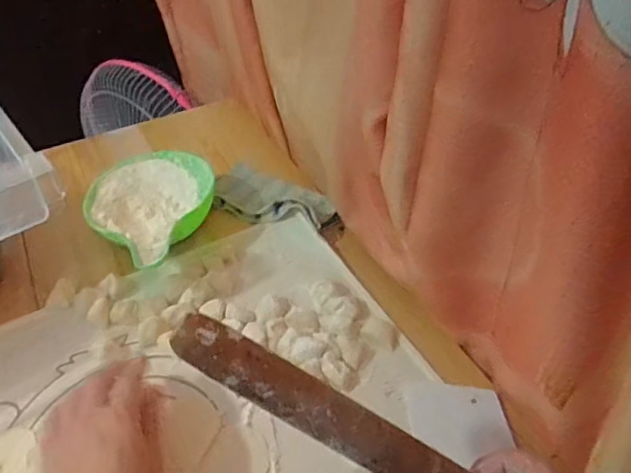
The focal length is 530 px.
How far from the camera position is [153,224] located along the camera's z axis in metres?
0.607

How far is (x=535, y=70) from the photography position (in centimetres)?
26.5

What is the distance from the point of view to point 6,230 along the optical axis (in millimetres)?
449

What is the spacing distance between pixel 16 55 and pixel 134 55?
0.219 metres

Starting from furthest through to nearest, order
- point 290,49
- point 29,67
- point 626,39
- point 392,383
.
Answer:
point 29,67, point 290,49, point 392,383, point 626,39

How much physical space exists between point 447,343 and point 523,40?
12.94 inches

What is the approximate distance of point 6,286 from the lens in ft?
1.867

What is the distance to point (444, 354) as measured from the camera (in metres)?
0.519

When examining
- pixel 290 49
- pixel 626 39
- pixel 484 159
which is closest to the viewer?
pixel 626 39

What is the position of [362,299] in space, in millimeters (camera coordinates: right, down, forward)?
(49, 65, 548)

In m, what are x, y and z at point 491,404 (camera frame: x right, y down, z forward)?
(0.152, 0.144, 0.462)

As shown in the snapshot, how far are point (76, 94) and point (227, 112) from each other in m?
0.445

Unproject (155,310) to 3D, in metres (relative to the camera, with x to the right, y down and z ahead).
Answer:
(-0.162, 0.074, 0.532)

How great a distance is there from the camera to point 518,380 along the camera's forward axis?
423 mm

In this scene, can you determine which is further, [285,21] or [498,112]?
[285,21]

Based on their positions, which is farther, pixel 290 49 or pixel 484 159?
pixel 290 49

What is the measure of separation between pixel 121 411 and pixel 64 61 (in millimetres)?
884

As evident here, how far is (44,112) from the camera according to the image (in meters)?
1.058

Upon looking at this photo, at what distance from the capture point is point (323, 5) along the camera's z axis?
50.1 centimetres

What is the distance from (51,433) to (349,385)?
0.794 ft

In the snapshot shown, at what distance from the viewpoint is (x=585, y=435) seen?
1.214 ft

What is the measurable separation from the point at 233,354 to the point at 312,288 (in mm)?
290

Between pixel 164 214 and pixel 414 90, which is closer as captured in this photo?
pixel 414 90
